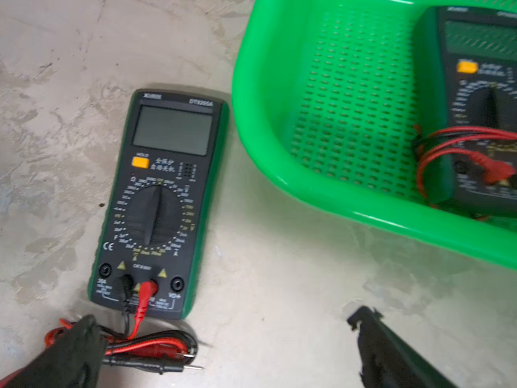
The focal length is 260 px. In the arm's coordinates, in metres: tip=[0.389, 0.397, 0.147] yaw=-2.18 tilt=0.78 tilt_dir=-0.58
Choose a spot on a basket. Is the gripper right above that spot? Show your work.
Basket: at (263, 139)
Going straight down, the gripper lands at: (232, 300)
Error right in the image ≈ 0.017 m
Error up in the image ≈ 0.084 m
Image right, in the arm's axes = (cos(yaw), sin(yaw)) = (cos(-2.18), sin(-2.18)) = (-0.572, -0.820)
Image up, in the arm's axes = (-sin(yaw), cos(yaw)) = (0.820, -0.572)
Move = error right × image right + error up × image up = 0.017 × (-0.572, -0.820) + 0.084 × (0.820, -0.572) = (0.059, -0.062) m
Goal = tip + move = (0.389, 0.397) + (0.059, -0.062) = (0.448, 0.335) m
Distance to move = √(0.059² + (-0.062)²) = 0.086 m
Lined up (within 0.02 m)? 0.086 ≥ 0.02, so no
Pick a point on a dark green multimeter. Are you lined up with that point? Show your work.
Dark green multimeter: at (157, 206)
Going straight down, the gripper lands at: (232, 300)
Error right in the image ≈ -0.059 m
Error up in the image ≈ 0.066 m
Image right, in the arm's axes = (cos(yaw), sin(yaw)) = (cos(-2.18), sin(-2.18)) = (-0.572, -0.820)
Image up, in the arm's axes = (-sin(yaw), cos(yaw)) = (0.820, -0.572)
Move = error right × image right + error up × image up = -0.059 × (-0.572, -0.820) + 0.066 × (0.820, -0.572) = (0.088, 0.011) m
Goal = tip + move = (0.389, 0.397) + (0.088, 0.011) = (0.477, 0.408) m
Distance to move = √(0.088² + 0.011²) = 0.089 m
Lined up (within 0.02 m)? 0.089 ≥ 0.02, so no
